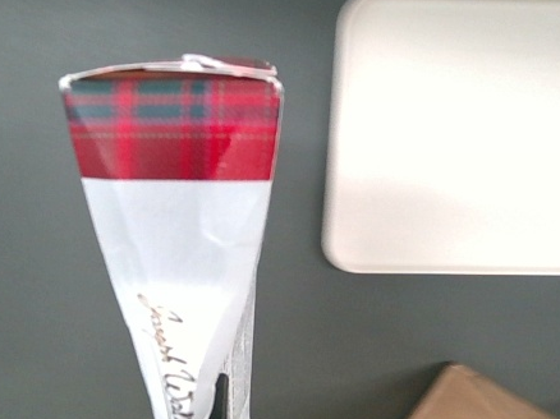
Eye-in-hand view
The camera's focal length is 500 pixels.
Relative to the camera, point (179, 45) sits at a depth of 17.9in.
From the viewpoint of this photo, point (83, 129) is 4.1in away.
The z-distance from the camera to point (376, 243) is 20.3in.
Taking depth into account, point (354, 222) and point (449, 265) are 4.4in apart.
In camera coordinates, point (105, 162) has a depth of 4.2in.
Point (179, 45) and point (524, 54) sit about 12.5in from each other.
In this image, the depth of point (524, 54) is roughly 19.1in.
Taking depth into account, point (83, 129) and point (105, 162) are 0.3in apart.
